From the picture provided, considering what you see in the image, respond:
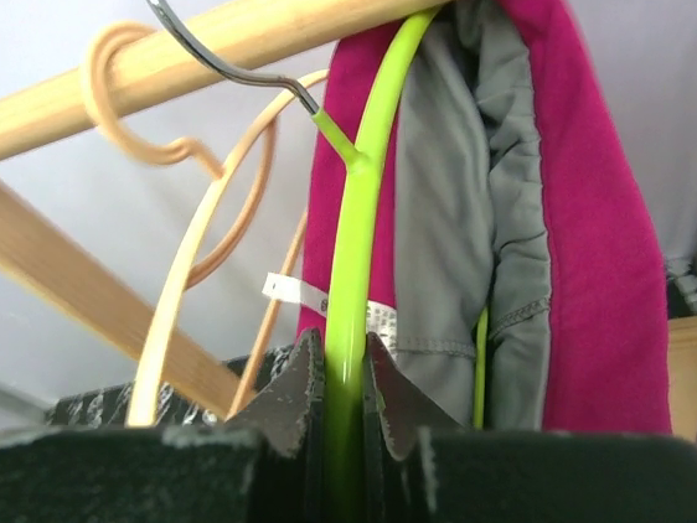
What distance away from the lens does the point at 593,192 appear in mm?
169

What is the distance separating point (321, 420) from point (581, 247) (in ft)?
0.387

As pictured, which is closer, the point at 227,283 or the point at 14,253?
the point at 14,253

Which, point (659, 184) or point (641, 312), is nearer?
point (641, 312)

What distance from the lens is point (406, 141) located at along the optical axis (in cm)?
20.4

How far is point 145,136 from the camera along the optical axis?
499 mm

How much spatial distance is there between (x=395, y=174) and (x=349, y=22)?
60 mm

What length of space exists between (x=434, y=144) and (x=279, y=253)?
453mm

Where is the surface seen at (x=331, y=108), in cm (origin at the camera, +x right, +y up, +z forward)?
(-0.7, 6.3, 20.3)

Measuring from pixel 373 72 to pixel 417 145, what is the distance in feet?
0.116

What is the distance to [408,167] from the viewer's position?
0.202m

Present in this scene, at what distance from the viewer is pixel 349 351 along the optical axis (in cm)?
11.9

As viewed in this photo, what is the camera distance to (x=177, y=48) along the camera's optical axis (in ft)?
0.676

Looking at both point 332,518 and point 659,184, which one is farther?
point 659,184

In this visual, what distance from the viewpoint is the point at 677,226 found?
24.92 inches

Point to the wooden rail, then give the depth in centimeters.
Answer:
[259, 24], 19.4 centimeters

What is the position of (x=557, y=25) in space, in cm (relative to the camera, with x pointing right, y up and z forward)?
(7.8, 8.8, 18.2)

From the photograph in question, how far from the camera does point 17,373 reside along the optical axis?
0.870 metres

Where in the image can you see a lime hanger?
(352, 222)
